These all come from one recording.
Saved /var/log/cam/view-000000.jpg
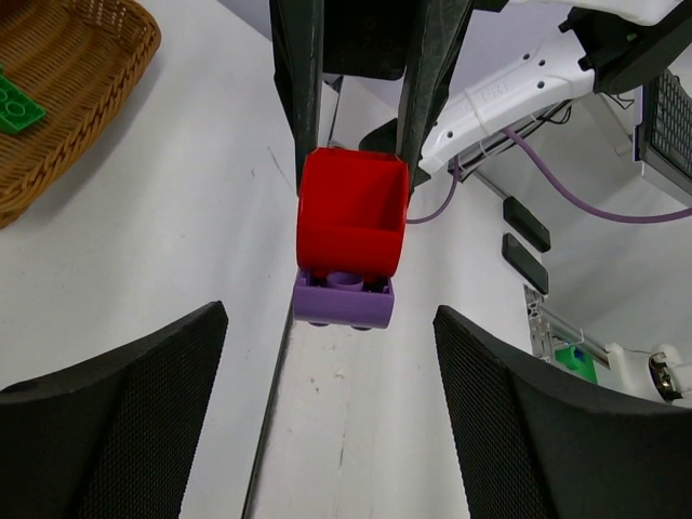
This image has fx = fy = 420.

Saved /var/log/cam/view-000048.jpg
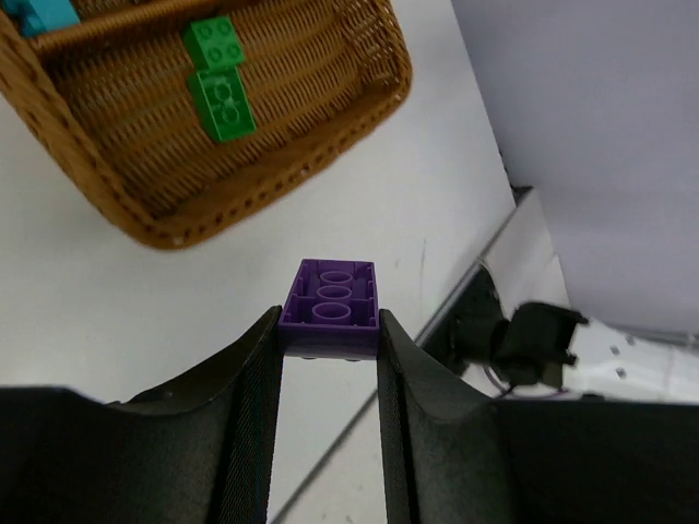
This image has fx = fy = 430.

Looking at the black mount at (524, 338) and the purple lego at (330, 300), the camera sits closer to the purple lego.
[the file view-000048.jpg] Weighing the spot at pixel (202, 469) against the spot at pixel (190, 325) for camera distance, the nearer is the spot at pixel (202, 469).
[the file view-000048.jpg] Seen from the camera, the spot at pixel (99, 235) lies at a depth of 28.1 centimeters.
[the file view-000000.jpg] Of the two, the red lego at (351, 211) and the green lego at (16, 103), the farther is the green lego.
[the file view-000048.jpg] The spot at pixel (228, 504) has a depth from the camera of 7.9 centimeters.
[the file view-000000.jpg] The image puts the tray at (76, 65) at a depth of 43.1 centimeters.
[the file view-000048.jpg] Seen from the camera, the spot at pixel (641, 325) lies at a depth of 72.2 centimeters.
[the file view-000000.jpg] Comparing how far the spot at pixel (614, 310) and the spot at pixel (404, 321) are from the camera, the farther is the spot at pixel (614, 310).
